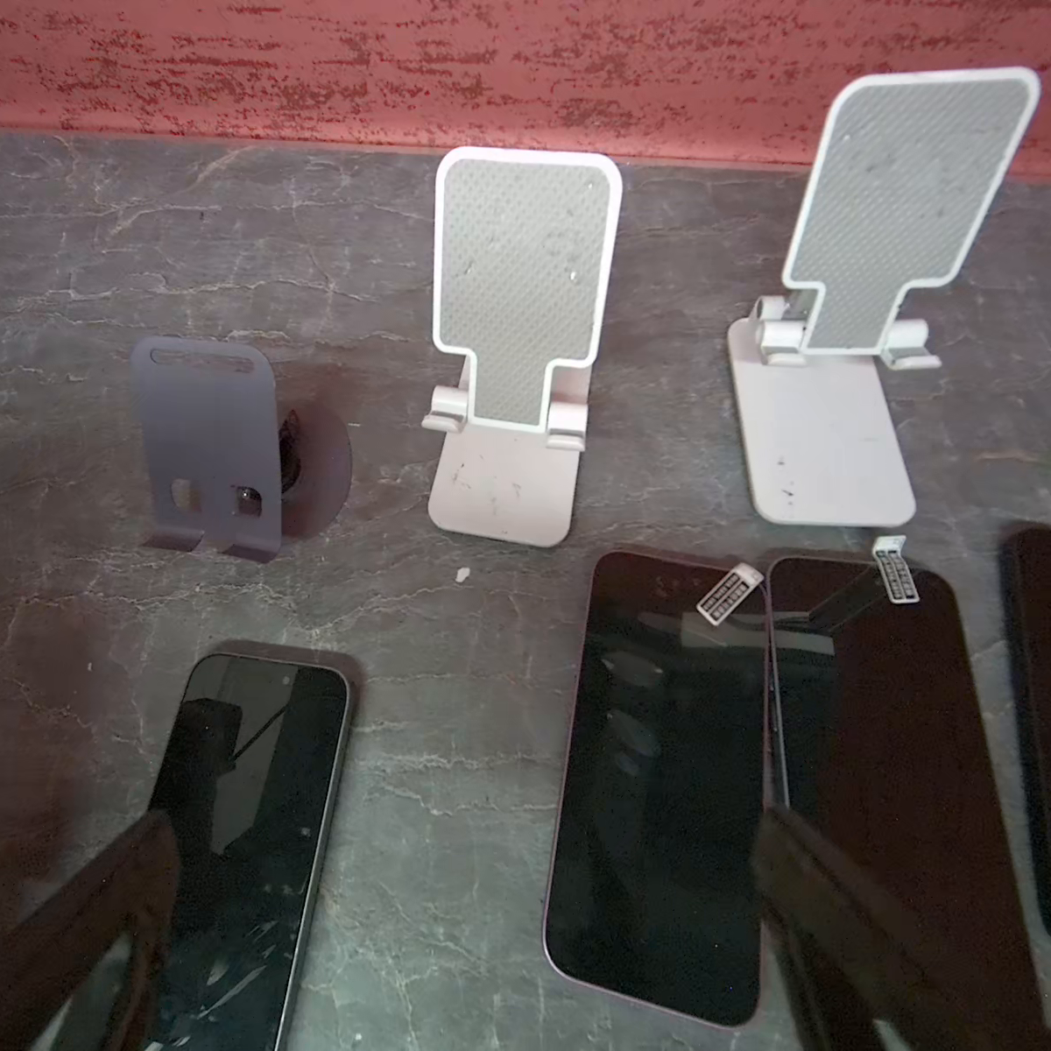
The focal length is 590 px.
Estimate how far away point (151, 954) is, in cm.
8.9
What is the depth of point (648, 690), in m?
0.23
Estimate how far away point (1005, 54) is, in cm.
32.4
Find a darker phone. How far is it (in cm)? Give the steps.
Pixel: (650, 928)
Endpoints: (565, 776), (763, 799)
Apparent size = sqrt((763 - 565)**2 + (799 - 776)**2) = 199 px
Real size ~ 7.0 cm
Distance = focal length * real size / apparent size = 590 * 7.0 / 199 = 20.8 cm
